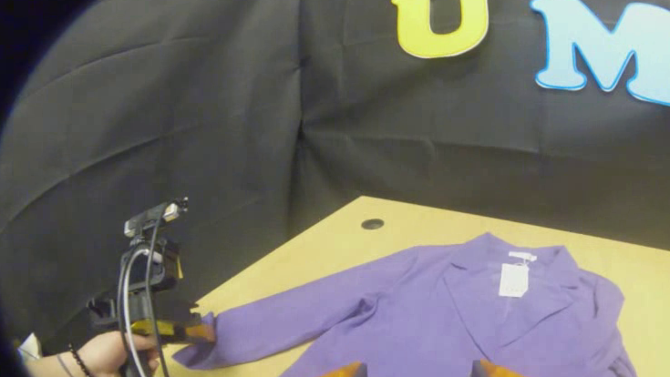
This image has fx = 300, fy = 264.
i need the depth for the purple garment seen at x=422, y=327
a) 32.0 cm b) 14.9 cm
a
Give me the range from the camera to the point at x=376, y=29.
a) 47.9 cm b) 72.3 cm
b
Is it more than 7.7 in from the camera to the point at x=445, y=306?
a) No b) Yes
b
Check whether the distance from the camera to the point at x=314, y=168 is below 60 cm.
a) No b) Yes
a
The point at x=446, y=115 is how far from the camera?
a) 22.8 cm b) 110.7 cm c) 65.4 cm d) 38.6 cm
c
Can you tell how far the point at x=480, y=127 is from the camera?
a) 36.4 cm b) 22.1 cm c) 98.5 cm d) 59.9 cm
d
